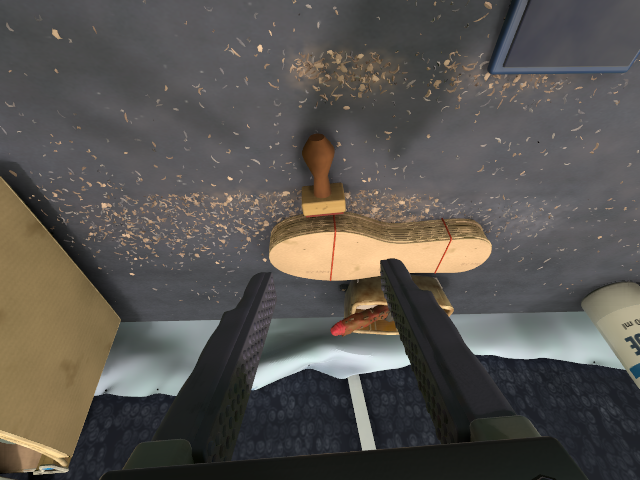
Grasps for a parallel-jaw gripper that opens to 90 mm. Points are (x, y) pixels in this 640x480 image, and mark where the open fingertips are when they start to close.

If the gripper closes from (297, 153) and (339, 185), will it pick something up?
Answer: No

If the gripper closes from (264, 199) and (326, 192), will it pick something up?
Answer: No

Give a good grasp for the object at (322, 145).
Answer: [[297, 172], [342, 168]]

